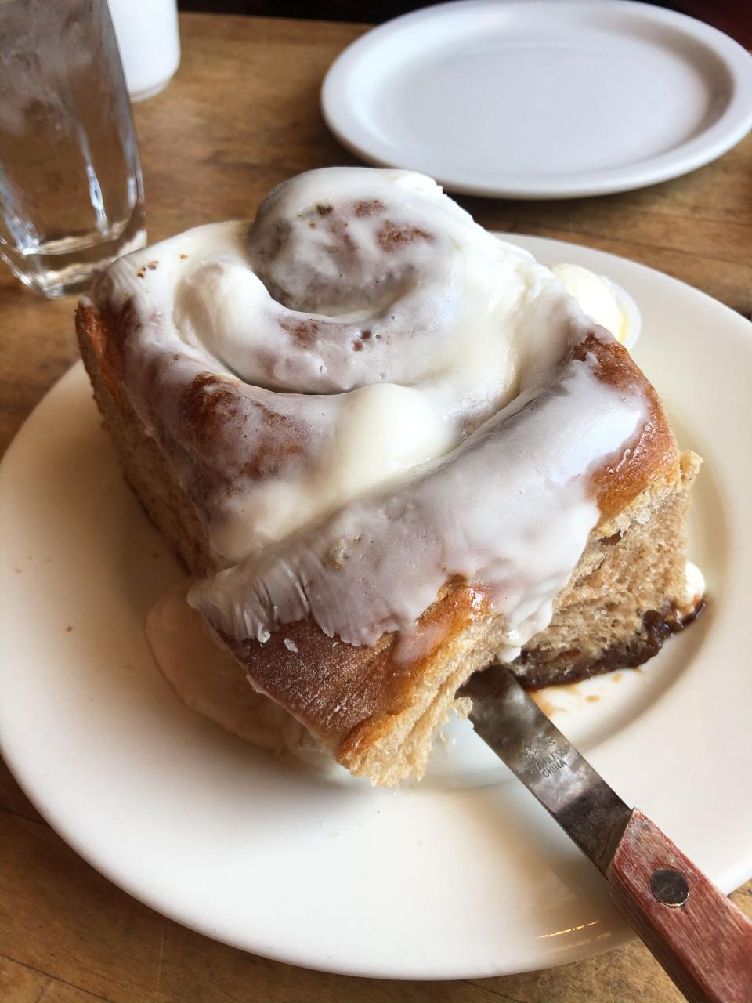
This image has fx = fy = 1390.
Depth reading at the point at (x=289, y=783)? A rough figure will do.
0.33 m.

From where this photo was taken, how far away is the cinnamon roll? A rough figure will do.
0.32 m.

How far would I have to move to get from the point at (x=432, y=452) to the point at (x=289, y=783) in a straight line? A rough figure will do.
0.08 m.

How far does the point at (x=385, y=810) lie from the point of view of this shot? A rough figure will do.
0.32 m.

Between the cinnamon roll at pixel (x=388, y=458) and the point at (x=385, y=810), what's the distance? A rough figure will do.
0.08 m.

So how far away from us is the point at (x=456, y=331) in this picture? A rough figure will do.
0.35 m.

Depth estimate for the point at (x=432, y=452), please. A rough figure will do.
0.33 m.

